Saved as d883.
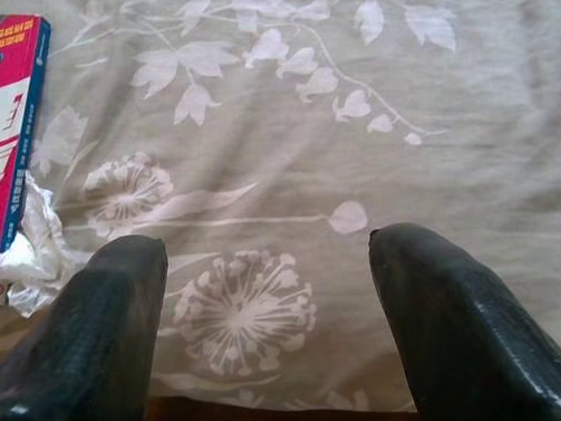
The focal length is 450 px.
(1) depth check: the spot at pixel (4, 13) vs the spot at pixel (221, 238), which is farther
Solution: Of the spot at pixel (4, 13) and the spot at pixel (221, 238), the one with the larger depth is the spot at pixel (4, 13).
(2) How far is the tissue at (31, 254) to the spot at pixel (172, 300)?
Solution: The actual distance between the tissue at (31, 254) and the spot at pixel (172, 300) is close to 93 mm.
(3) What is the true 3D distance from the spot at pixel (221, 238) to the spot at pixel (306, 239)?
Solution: In the real scene, the spot at pixel (221, 238) and the spot at pixel (306, 239) are separated by 52 mm, point to point.
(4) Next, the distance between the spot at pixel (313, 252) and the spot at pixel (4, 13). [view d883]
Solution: The spot at pixel (4, 13) lies at a distance from the spot at pixel (313, 252) of about 299 mm.
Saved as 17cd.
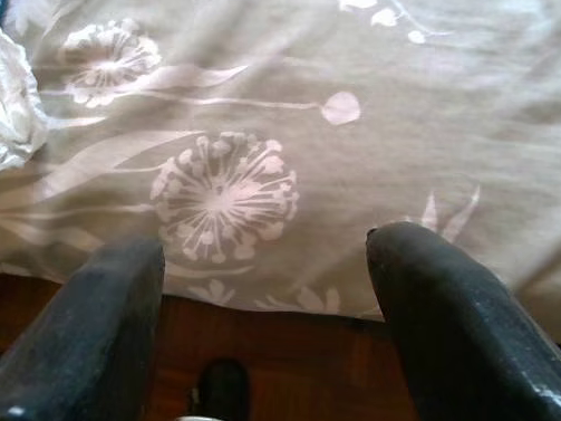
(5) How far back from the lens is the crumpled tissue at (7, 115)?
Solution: From where the picture was taken, the crumpled tissue at (7, 115) is about 262 mm away.
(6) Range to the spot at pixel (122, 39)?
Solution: The depth of the spot at pixel (122, 39) is 282 mm.
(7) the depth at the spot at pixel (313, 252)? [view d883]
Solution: In camera coordinates, the spot at pixel (313, 252) has a depth of 270 mm.
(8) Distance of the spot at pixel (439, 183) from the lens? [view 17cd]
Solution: In camera coordinates, the spot at pixel (439, 183) has a depth of 265 mm.
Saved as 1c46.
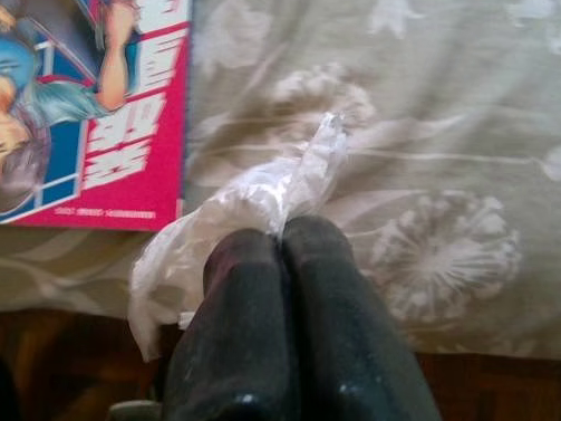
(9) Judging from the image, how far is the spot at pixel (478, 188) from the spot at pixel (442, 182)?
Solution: The spot at pixel (442, 182) lies at a distance from the spot at pixel (478, 188) of about 21 mm.
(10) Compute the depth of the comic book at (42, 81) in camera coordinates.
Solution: In this image, the depth of the comic book at (42, 81) is roughly 227 mm.
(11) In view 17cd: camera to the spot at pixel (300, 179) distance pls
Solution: The spot at pixel (300, 179) is at a depth of 271 mm.
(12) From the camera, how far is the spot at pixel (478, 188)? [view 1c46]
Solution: The spot at pixel (478, 188) lies at roughly 259 mm from the camera.
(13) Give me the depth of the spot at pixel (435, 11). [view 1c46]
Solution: From the lens, the spot at pixel (435, 11) is about 264 mm away.
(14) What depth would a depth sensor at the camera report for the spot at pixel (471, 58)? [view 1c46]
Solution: The camera's distance to the spot at pixel (471, 58) comes out to 263 mm.
